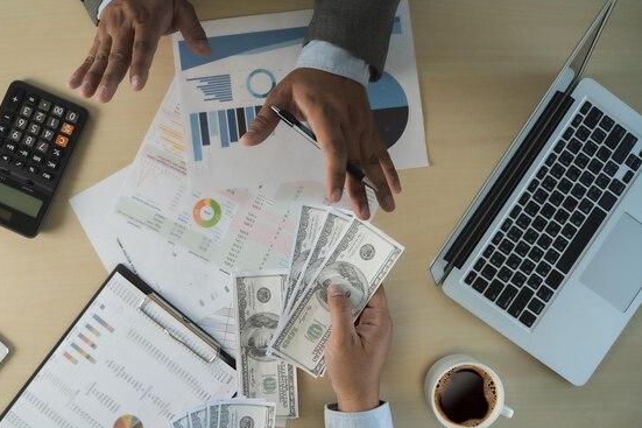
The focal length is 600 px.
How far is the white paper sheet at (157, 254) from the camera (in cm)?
84.6
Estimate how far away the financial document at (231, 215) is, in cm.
84.9
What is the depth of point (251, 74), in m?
0.851
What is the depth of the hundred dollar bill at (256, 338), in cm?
83.5
